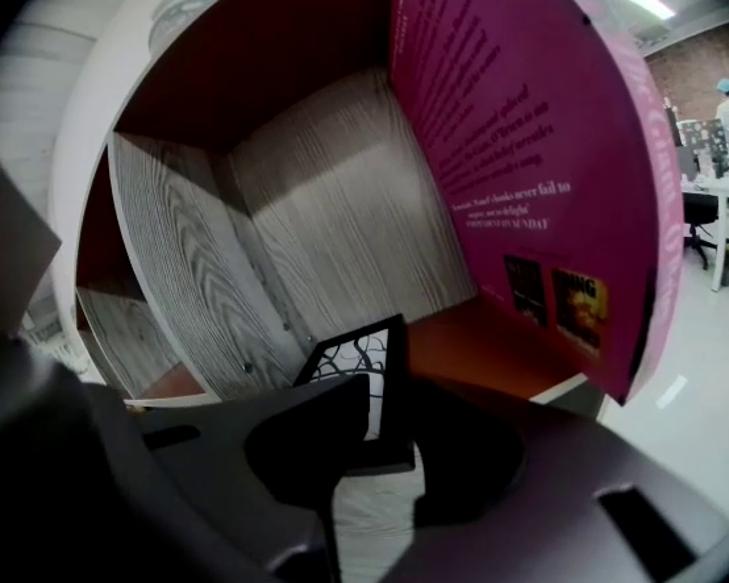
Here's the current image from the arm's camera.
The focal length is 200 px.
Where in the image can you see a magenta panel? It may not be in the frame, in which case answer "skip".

538,171

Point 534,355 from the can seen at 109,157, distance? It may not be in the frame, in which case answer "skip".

skip

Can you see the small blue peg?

no

